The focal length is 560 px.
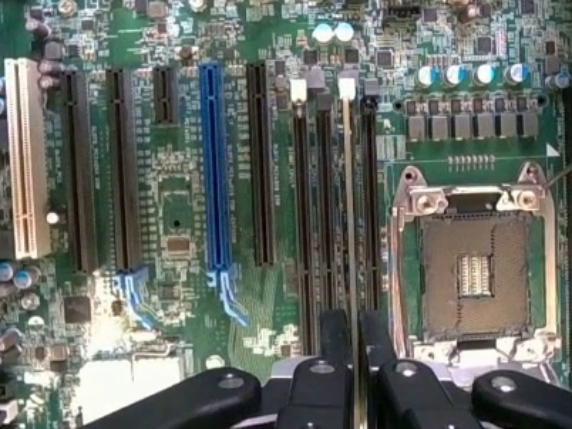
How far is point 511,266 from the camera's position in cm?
25.8

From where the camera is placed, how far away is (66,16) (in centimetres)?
24.9

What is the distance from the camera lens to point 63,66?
0.251m

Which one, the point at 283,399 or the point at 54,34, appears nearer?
the point at 283,399

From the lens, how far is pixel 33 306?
0.263 meters

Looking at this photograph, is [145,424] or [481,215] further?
[481,215]

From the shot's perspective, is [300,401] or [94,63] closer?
[300,401]

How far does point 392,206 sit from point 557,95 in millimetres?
93

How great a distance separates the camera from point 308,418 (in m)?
0.093

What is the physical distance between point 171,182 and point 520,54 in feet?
0.561

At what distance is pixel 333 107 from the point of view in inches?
9.92

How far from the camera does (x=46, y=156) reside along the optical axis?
25.6 cm

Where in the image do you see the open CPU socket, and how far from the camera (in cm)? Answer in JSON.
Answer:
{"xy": [475, 269], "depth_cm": 25.9}

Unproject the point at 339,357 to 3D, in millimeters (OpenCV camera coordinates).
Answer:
(12, 30, 122)

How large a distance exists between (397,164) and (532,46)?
83 millimetres

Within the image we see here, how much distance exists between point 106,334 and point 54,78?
11.8 centimetres

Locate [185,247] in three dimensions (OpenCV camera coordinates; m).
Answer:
(-0.046, 0.015, 0.260)

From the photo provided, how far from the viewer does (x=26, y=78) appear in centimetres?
23.9
